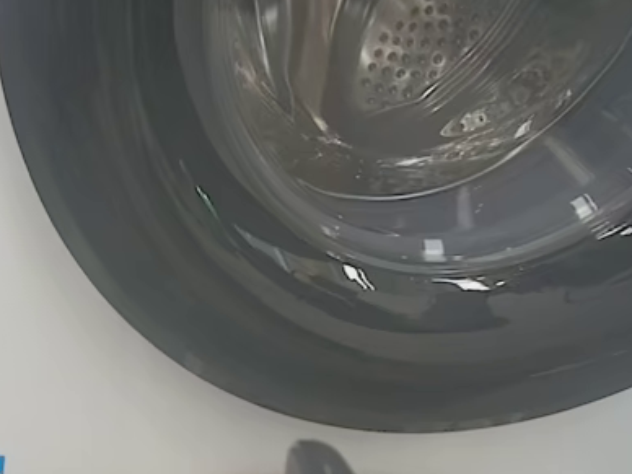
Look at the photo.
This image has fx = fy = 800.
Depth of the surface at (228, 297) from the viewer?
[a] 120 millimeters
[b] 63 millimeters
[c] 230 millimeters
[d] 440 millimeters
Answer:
d
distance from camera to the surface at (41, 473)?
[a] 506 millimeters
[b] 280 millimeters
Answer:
a
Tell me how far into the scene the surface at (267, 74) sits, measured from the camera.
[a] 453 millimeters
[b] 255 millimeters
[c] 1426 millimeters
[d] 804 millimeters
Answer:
a
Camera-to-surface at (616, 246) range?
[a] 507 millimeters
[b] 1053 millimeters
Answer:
a
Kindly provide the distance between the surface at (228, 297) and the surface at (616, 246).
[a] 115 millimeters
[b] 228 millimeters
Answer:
b
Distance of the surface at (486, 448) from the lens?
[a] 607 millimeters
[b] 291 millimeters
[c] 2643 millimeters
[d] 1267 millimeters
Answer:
a
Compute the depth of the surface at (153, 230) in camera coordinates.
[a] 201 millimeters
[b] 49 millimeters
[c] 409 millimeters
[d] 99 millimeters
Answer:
c
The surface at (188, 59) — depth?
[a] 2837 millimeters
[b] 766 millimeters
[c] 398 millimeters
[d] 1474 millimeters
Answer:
c
